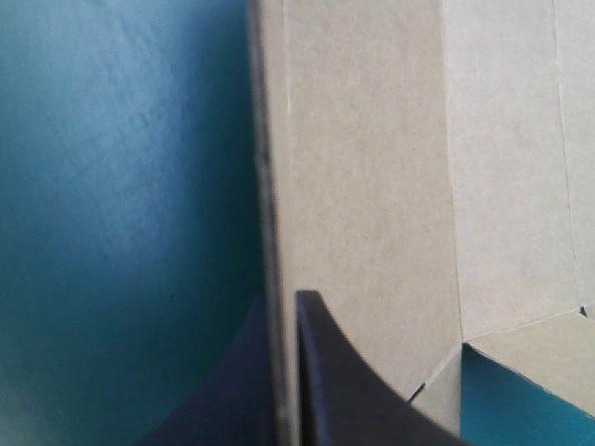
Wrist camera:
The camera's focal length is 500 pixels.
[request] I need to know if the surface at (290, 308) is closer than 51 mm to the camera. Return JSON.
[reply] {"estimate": false}
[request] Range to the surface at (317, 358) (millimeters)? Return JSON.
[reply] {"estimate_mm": 87}
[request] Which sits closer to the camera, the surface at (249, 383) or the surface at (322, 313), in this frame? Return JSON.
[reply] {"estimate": "surface at (249, 383)"}
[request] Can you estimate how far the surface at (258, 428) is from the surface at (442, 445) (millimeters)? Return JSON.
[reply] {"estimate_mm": 23}
